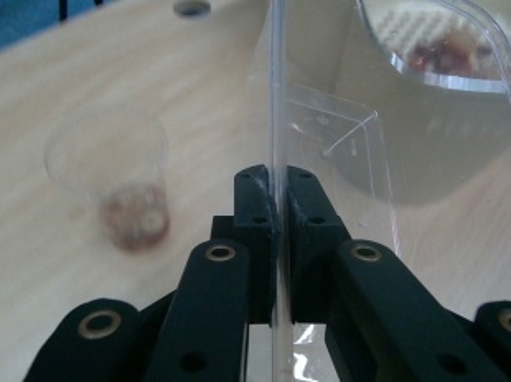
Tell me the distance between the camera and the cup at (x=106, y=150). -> ~330mm.
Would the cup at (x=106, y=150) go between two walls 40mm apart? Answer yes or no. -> No.
